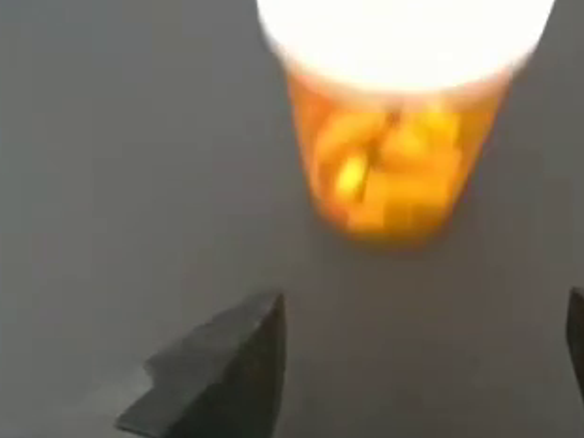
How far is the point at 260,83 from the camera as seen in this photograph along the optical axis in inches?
6.44

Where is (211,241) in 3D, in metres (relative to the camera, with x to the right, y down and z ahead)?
(-0.018, 0.005, 0.145)

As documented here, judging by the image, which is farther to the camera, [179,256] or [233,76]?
[233,76]

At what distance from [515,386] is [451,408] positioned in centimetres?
1.5

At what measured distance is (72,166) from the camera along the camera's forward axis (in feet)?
0.518

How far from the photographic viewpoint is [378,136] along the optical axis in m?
0.093

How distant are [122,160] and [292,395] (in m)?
0.072

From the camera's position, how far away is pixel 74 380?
134mm

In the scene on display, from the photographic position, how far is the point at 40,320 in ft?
0.462

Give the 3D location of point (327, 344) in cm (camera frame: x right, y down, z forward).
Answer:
(0.8, 2.7, 13.2)

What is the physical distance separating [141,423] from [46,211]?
10.1 centimetres

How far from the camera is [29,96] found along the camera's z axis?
0.553 ft

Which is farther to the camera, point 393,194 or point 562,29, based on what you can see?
point 562,29

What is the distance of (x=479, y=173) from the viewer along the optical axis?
0.479 ft

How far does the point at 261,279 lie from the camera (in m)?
0.140

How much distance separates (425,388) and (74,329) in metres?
0.077

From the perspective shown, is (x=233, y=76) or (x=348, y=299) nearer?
(x=348, y=299)
